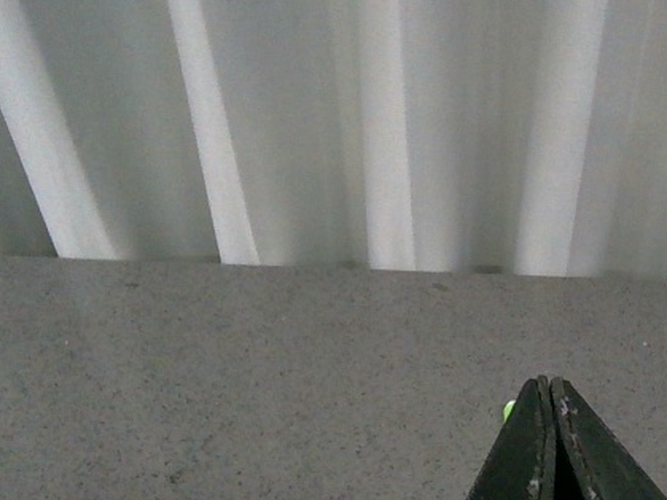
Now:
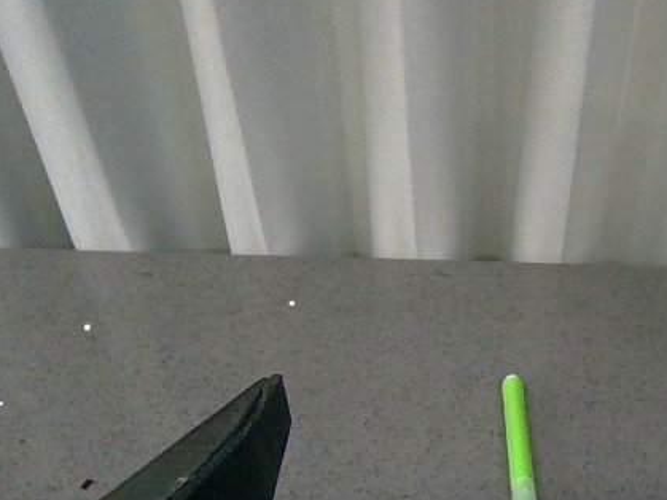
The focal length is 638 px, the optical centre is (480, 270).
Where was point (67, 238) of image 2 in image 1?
[50, 244]
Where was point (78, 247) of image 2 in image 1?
[61, 255]
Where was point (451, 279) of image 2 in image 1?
[451, 292]
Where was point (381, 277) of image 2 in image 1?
[377, 290]
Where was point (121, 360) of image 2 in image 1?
[101, 380]
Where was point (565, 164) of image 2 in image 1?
[572, 174]
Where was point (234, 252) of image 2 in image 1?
[224, 261]
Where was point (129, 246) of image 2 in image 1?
[114, 253]
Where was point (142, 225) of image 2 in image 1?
[128, 232]
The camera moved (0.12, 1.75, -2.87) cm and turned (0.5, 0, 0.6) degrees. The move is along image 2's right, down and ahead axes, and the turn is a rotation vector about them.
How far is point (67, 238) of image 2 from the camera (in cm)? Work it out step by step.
Same point in image 1: (50, 244)
Lens distortion: small
Corrected for the turn = (50, 244) rotated by (-0.5, 0, -0.6) degrees = (50, 254)
Shift in x = 50 − 67 = -17 px
Pixels from centre = 50 − 480 = -430 px
Depth = (focal length × move right − pixels from centre × move ahead) / shift = (638 × 0.12 − (-430) × (-2.87)) / (-17) = (76.56 − 1234.1) / (-17) = -1157.54 / (-17) = 68.1 cm
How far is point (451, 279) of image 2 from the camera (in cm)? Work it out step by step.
Same point in image 1: (451, 292)
Lens distortion: small
Corrected for the turn = (451, 292) rotated by (-0.5, 0, -0.6) degrees = (451, 298)
Shift in y = 298 − 279 = 19 px
Pixels from centre = 298 − 270 = 28 px
Depth = (focal length × move down − pixels from centre × move ahead) / shift = (638 × 1.75 − 28 × (-2.87)) / 19 = (1116.5 − (-80.36)) / 19 = 1196.86 / 19 = 63.0 cm
